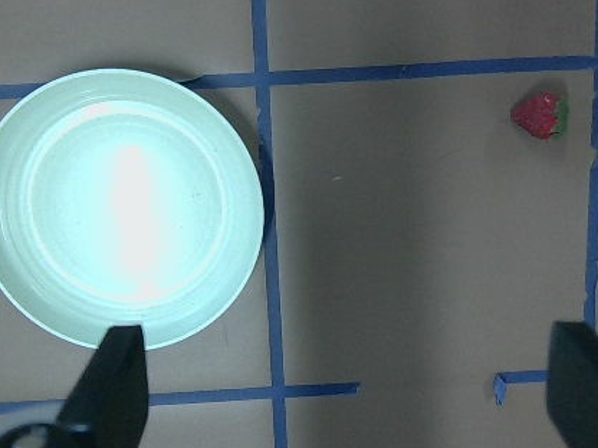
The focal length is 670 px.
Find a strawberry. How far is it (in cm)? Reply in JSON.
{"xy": [539, 114], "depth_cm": 45.2}
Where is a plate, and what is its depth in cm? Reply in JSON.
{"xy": [118, 203], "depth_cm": 47.7}
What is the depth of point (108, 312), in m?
0.488
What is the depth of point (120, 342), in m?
0.135
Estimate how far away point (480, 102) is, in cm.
47.6
